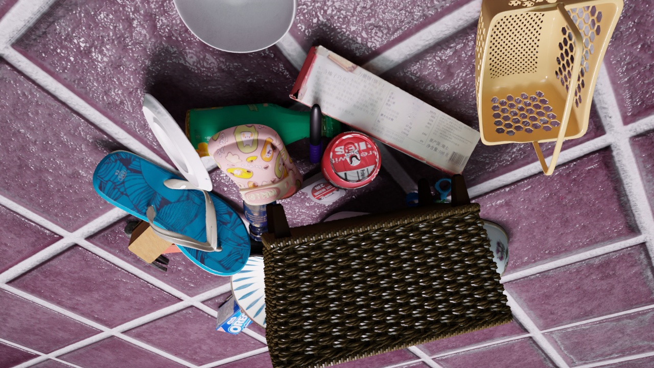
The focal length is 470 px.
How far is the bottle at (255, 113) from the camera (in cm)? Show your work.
Edge pixels: (185, 134), (338, 121)
Actual size ≈ 21.5 cm
Size in pixels = √((338 - 185)² + (134 - 121)²) = 154 px
Depth = focal length · actual size / size in pixels = 470 · 21.5 / 154 = 65.6 cm
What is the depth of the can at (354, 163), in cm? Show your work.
Edge pixels: (321, 161), (381, 161)
Actual size ≈ 8.5 cm
Size in pixels = 381 - 321 = 60 px
Depth = focal length · actual size / size in pixels = 470 · 8.5 / 60 = 66.6 cm
